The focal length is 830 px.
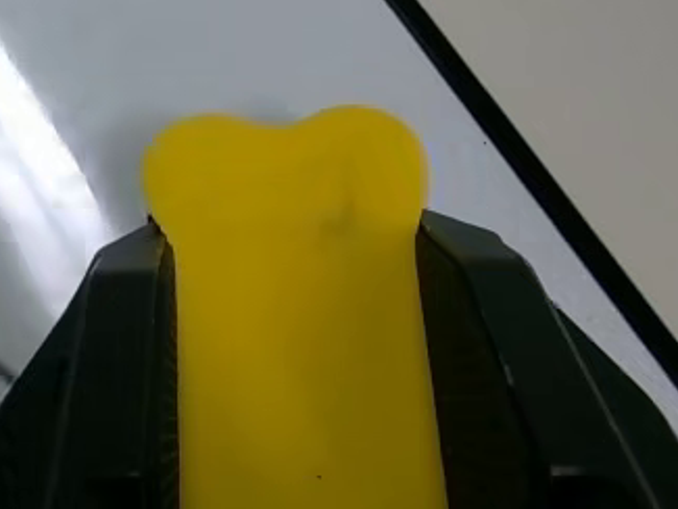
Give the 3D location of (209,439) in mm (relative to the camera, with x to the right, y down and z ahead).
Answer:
(-13, 19, 84)

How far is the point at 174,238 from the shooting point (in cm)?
9.2

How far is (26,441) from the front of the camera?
0.064 m

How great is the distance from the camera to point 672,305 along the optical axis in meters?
0.121

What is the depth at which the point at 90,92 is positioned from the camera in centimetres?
11.2

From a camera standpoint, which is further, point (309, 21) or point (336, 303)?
point (309, 21)

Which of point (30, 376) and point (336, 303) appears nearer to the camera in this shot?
point (30, 376)

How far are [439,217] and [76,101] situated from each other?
0.053 meters

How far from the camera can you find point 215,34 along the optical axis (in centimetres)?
11.8

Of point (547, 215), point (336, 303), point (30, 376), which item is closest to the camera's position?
point (30, 376)

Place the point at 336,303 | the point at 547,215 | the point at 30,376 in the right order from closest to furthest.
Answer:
the point at 30,376
the point at 336,303
the point at 547,215

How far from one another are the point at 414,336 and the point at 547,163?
0.148 feet

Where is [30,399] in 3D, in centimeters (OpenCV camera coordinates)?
(-2.6, 1.2, 6.7)

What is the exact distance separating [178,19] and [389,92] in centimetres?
3.3

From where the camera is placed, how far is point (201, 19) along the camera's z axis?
11.8 centimetres

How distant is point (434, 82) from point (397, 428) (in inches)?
2.26

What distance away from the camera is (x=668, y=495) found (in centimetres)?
6.8

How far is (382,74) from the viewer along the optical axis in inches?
4.82

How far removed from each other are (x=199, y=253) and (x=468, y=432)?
3.4 centimetres

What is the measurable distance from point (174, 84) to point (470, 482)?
0.068 m

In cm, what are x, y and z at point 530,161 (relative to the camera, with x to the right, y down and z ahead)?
(2.7, -1.4, 12.3)

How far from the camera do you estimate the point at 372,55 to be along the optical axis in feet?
0.404

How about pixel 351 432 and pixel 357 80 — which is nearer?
pixel 351 432
